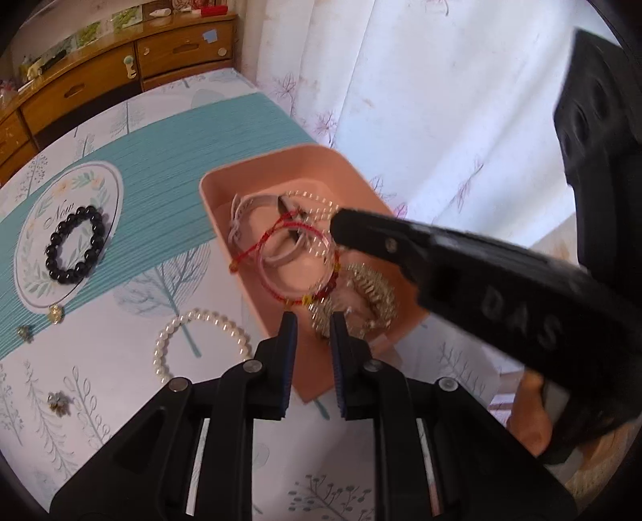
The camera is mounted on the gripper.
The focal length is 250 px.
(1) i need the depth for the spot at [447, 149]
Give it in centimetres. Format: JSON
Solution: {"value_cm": 28.2}
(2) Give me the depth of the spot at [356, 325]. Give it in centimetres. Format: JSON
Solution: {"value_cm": 18.1}
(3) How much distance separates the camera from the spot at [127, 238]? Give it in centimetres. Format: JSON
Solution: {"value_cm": 18.2}
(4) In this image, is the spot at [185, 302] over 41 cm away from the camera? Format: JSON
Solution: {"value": false}
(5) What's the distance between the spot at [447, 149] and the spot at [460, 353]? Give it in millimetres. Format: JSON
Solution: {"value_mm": 259}
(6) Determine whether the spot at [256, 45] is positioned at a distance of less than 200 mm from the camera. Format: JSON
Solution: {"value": false}
